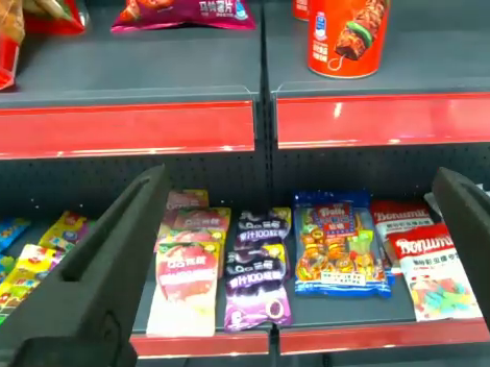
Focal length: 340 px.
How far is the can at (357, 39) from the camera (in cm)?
28.6
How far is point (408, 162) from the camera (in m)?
0.733
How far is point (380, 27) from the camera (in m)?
0.274
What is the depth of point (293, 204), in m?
0.723
